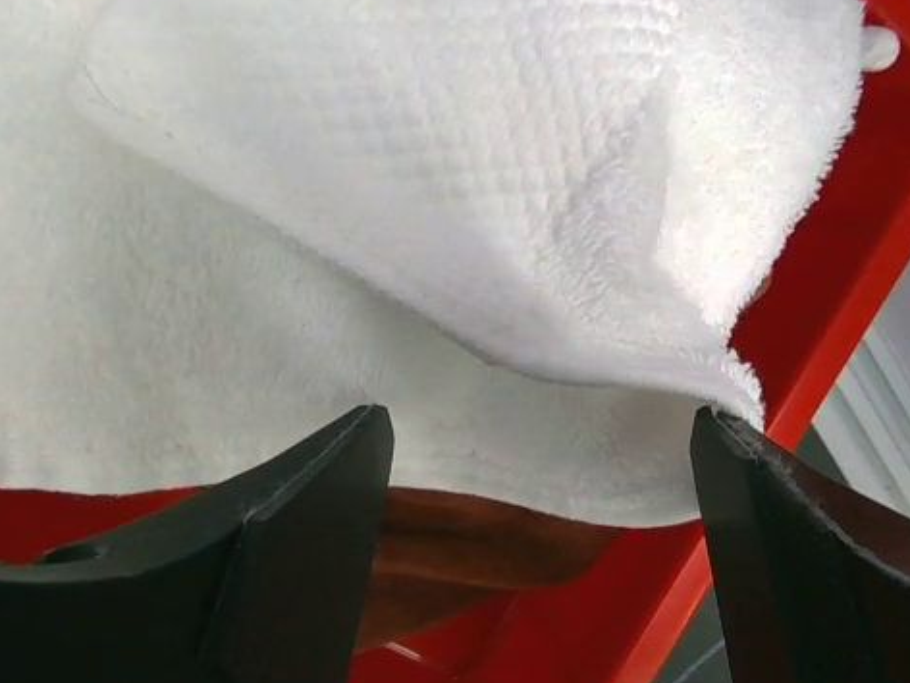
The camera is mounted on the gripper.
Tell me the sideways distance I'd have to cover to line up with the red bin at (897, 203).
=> 11.0 centimeters right
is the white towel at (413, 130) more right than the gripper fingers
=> Nope
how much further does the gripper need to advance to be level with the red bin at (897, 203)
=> Approx. 10.2 centimeters
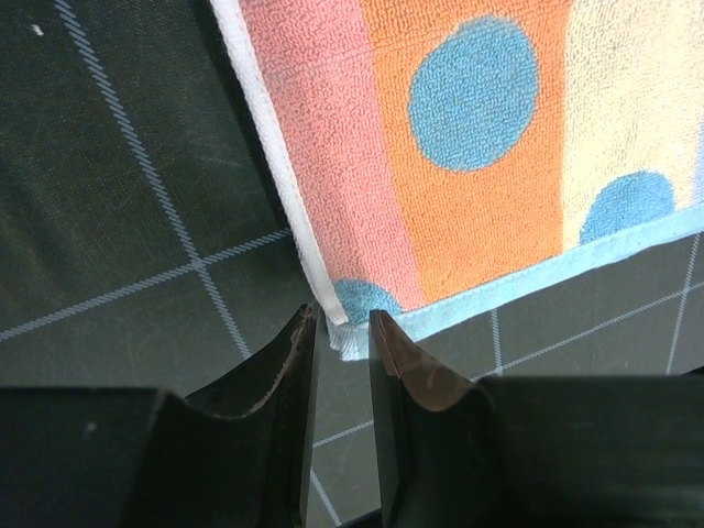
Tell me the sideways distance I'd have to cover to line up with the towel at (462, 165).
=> 4.0 centimeters right
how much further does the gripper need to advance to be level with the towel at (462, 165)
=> Approx. 3.4 centimeters
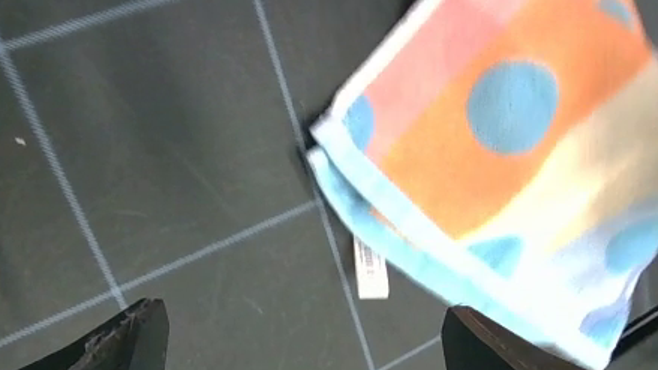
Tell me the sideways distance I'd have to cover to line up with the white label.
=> 3.3 centimeters right
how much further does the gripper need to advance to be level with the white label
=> Approx. 10.6 centimeters
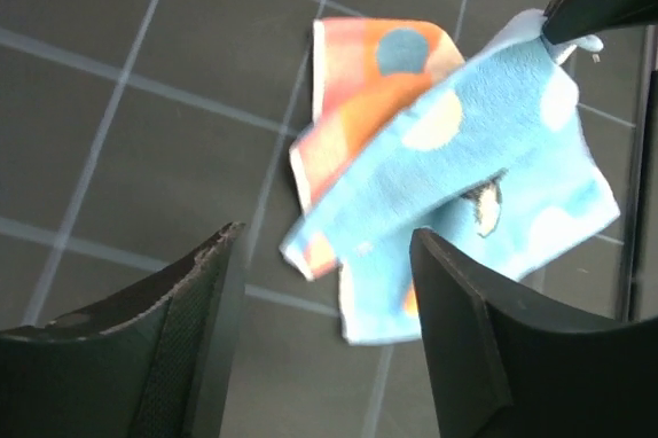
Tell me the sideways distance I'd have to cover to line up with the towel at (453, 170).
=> 7.6 centimeters right
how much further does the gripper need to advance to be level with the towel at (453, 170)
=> Approx. 10.6 centimeters
